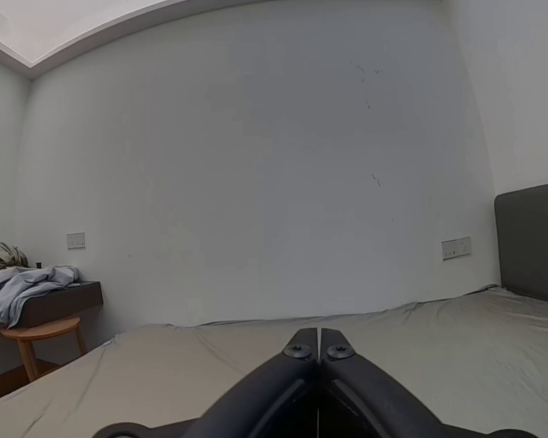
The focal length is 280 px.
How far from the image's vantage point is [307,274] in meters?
1.351

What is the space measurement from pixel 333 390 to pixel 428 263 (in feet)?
4.636

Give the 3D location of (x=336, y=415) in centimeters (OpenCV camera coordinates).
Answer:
(1.7, 6.3, 7.5)

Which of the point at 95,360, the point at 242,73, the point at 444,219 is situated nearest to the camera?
the point at 95,360

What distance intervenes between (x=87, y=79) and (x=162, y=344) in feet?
5.836

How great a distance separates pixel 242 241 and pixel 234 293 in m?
0.262

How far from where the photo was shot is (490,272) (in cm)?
120.6

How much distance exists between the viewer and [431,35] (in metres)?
1.288

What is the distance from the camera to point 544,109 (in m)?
0.736

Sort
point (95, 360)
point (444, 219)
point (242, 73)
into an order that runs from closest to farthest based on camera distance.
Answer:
1. point (95, 360)
2. point (444, 219)
3. point (242, 73)

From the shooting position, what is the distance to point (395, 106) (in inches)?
51.62

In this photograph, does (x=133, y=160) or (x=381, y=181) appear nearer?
(x=381, y=181)

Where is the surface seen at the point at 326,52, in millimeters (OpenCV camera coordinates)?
(259, -921, 1374)

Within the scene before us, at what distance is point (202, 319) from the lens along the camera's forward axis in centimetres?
141.7

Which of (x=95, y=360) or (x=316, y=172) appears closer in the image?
(x=95, y=360)

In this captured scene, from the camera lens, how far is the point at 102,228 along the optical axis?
4.977ft

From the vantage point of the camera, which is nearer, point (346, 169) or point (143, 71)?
point (346, 169)

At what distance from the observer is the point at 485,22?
3.107ft

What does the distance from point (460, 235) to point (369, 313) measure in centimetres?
61.8

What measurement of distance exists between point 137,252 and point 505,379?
1.673 m

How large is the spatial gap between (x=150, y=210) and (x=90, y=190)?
484mm

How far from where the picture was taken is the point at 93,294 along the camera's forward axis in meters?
1.434

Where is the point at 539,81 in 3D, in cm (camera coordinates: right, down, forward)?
(107.5, -57.4, 72.0)
